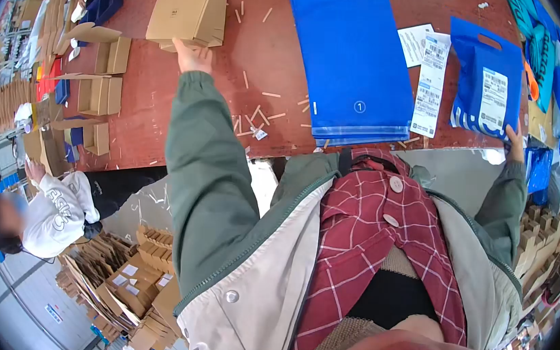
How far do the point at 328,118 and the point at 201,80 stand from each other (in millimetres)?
306

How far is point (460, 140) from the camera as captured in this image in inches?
16.66

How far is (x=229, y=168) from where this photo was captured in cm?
31.6

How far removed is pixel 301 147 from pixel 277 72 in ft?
0.67

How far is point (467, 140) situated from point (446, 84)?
17.5cm

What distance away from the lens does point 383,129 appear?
0.47 m

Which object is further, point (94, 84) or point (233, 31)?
point (94, 84)

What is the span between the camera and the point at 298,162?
0.50 metres

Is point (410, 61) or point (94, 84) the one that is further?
point (94, 84)

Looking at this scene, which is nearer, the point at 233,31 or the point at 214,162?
the point at 214,162

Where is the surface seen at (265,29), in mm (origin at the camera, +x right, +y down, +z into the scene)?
(-35, -384, 452)

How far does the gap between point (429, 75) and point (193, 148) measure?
0.58m

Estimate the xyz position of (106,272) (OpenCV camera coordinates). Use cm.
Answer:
(-255.5, 148.7, 202.5)

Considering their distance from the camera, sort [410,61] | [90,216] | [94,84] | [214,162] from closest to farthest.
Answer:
[214,162] → [410,61] → [94,84] → [90,216]

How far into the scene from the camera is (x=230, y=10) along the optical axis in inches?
17.66

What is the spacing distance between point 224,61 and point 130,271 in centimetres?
293.9

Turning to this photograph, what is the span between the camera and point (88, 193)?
2.265ft

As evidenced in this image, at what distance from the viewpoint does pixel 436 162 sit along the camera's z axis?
3.884 feet

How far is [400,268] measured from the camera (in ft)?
0.54

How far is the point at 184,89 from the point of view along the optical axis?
31.8 centimetres

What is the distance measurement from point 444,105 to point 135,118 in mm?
1038

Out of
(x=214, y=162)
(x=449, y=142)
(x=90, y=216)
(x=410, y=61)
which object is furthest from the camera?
(x=90, y=216)

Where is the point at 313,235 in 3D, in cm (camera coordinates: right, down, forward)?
(3.3, 6.0, 19.7)
